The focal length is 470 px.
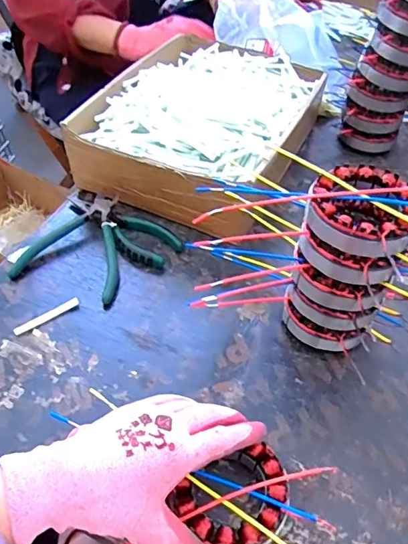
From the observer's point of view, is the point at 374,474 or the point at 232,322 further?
the point at 232,322

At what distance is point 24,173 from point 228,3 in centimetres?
62.3

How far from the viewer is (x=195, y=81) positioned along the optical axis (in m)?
0.633

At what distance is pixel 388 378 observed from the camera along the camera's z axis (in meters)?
0.442

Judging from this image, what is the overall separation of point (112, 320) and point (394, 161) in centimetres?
48.0

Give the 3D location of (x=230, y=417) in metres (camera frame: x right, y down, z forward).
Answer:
(0.020, 0.111, 0.356)

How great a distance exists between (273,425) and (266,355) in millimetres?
72

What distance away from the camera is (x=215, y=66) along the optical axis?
0.683 metres

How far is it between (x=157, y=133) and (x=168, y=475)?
38.3cm

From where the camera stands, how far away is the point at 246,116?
0.581m

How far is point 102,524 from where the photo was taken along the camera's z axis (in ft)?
0.928

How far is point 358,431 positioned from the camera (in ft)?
1.333

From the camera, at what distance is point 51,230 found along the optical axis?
53.8cm

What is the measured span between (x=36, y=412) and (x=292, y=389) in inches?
8.99

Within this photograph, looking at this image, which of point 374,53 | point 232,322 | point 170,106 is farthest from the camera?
point 374,53

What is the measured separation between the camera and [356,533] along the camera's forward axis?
352 mm

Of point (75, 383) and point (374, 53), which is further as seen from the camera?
point (374, 53)

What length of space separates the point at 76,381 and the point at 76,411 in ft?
0.097

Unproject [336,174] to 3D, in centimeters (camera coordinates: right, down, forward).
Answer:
(10.9, -8.0, 38.8)

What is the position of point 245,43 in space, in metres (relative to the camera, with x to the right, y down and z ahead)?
(0.064, -0.350, 0.721)

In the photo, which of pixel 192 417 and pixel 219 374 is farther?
pixel 219 374

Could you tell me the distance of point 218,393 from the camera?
42.4 centimetres

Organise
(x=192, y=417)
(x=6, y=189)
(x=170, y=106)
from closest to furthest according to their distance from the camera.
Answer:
1. (x=192, y=417)
2. (x=170, y=106)
3. (x=6, y=189)
